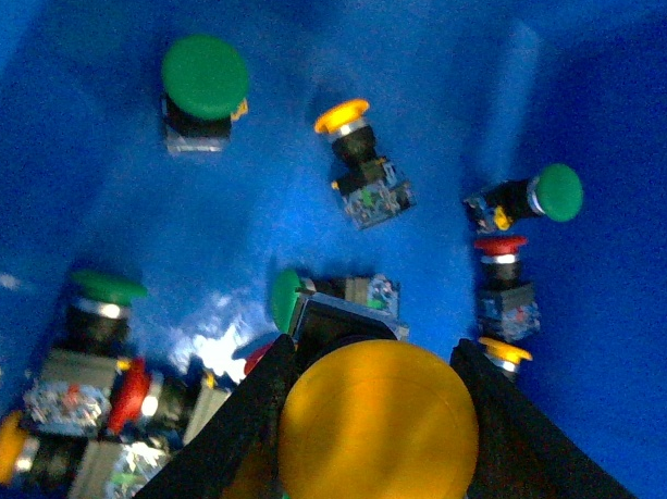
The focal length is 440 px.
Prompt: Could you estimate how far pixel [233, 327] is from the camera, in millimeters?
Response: 245 millimeters

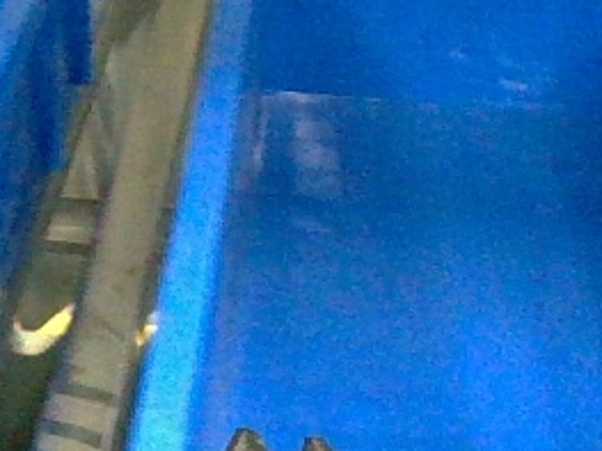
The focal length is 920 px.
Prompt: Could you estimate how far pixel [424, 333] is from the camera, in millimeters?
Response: 557 millimeters

